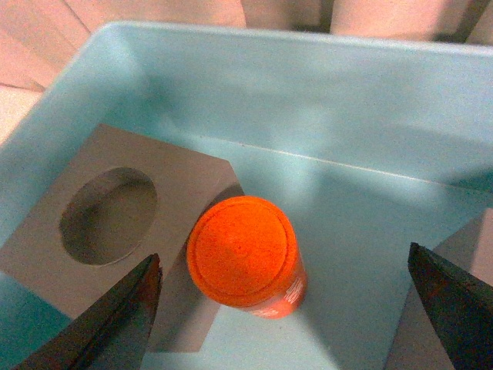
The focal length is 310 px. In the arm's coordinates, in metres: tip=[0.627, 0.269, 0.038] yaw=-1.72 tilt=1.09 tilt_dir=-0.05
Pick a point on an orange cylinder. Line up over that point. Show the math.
Orange cylinder: at (245, 258)
Going straight down, the gripper lands at: (277, 276)
Gap right in the image ≈ -0.012 m
Gap up in the image ≈ 0.007 m
Image right, in the arm's axes = (cos(yaw), sin(yaw)) = (cos(-1.72), sin(-1.72)) = (-0.149, -0.989)
Image up, in the arm's axes = (-sin(yaw), cos(yaw)) = (0.989, -0.149)
Move = gap right × image right + gap up × image up = -0.012 × (-0.149, -0.989) + 0.007 × (0.989, -0.149) = (0.009, 0.011) m
Target = tip + move = (0.627, 0.269) + (0.009, 0.011) = (0.636, 0.280) m
Length of the move = √(0.009² + 0.011²) = 0.014 m
Lined up before the move (within 0.02 m)? 0.014 < 0.02, so yes
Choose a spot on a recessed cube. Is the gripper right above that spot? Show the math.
Recessed cube: at (108, 223)
Going straight down, the gripper lands at: (277, 276)
Gap right in the image ≈ -0.086 m
Gap up in the image ≈ 0.033 m
Image right, in the arm's axes = (cos(yaw), sin(yaw)) = (cos(-1.72), sin(-1.72)) = (-0.149, -0.989)
Image up, in the arm's axes = (-sin(yaw), cos(yaw)) = (0.989, -0.149)
Move = gap right × image right + gap up × image up = -0.086 × (-0.149, -0.989) + 0.033 × (0.989, -0.149) = (0.045, 0.080) m
Target = tip + move = (0.627, 0.269) + (0.045, 0.080) = (0.672, 0.349) m
Length of the move = √(0.045² + 0.080²) = 0.092 m
Lined up (within 0.02 m)? 0.092 ≥ 0.02, so no
